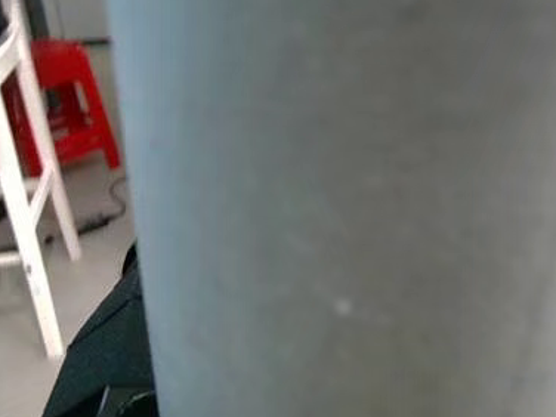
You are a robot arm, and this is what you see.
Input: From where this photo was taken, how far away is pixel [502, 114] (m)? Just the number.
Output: 0.045
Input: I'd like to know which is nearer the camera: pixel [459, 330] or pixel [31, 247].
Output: pixel [459, 330]
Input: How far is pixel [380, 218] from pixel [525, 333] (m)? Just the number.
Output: 0.017
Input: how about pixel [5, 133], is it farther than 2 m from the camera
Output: No
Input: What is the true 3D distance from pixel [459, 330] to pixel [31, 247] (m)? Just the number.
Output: 1.170
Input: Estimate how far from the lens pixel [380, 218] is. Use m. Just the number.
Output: 0.051
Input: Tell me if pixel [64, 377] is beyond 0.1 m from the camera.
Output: No
